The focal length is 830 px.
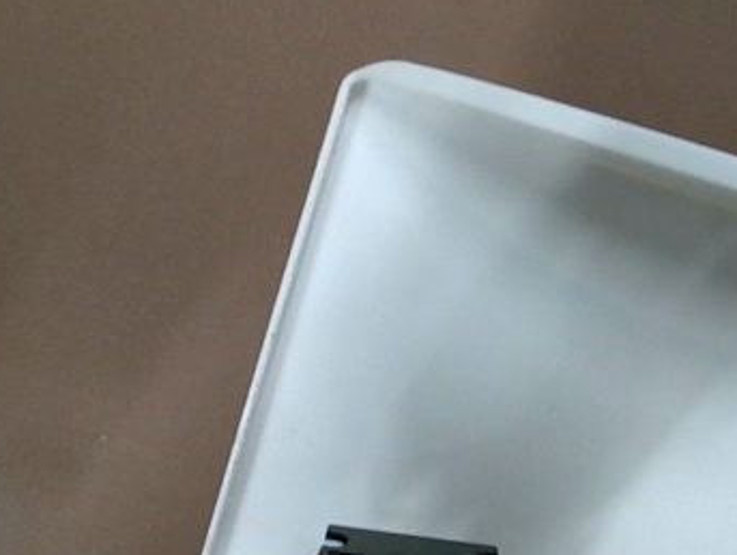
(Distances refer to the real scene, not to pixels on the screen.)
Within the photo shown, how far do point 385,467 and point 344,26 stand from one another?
0.617ft

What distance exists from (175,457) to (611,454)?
21.4cm

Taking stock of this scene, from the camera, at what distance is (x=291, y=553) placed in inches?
7.30

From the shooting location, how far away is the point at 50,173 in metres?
0.330

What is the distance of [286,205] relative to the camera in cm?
32.8

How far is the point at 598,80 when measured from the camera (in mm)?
315

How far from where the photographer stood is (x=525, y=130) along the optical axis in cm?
16.1

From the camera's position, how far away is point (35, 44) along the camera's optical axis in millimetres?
322

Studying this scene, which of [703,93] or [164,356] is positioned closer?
[703,93]

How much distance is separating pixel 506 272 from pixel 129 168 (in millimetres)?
196

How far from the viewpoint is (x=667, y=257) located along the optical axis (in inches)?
6.79

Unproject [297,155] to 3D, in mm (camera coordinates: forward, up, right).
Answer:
(325, 46, -26)

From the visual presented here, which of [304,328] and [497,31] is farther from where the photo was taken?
[497,31]

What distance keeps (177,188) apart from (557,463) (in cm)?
19.8

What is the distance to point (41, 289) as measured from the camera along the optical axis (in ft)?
1.110

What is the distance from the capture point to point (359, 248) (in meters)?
0.175

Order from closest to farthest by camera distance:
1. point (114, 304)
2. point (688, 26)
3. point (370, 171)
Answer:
point (370, 171) < point (688, 26) < point (114, 304)

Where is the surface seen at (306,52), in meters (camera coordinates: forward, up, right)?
(0.318, 0.084, -0.023)

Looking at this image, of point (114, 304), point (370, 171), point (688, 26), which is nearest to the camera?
point (370, 171)

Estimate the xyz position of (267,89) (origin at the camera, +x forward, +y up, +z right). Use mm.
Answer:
(321, 71, -37)

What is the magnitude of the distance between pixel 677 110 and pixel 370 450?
20.6 centimetres

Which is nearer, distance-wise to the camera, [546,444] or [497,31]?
[546,444]

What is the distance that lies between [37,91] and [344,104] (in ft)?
0.663
